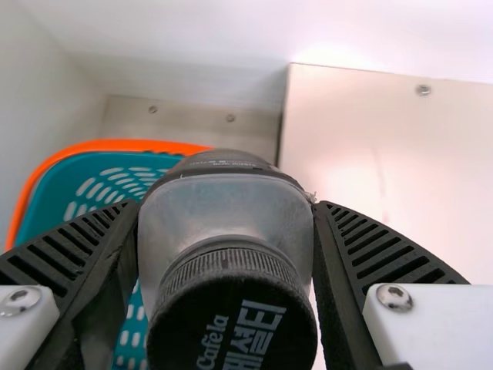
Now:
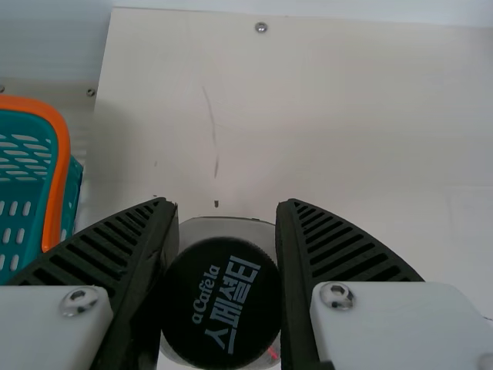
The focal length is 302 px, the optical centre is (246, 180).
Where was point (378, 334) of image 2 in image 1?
on the gripper
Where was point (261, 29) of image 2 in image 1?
[423, 92]
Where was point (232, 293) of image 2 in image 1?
moved
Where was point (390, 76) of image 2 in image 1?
out of view
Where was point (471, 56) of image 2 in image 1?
out of view
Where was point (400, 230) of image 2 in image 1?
out of view
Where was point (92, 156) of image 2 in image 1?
hidden
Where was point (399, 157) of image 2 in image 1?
out of view
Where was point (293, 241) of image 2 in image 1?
on the gripper
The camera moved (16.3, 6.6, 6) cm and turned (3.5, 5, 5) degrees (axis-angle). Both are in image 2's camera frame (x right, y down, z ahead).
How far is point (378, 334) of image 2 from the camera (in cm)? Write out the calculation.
Same point in image 1: it moves with the camera, so can't triangulate
Depth by eye ≈ 5.9 cm
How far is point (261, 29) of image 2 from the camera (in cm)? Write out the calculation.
Same point in image 1: (423, 92)
Lens distortion: small
Without the rotation = (423, 92) rotated by (-3.5, -5, -5) degrees = (380, 102)
Shift in x = 380 − 261 = 119 px
Pixels from centre = 380 − 246 = 134 px
Depth = (focal length × move right − pixels from centre × move ahead) ÷ shift = (302 × 16.3 − 134 × 6) ÷ 119 = (4922.6 − 804) ÷ 119 = 4118.6 ÷ 119 = 34.6 cm
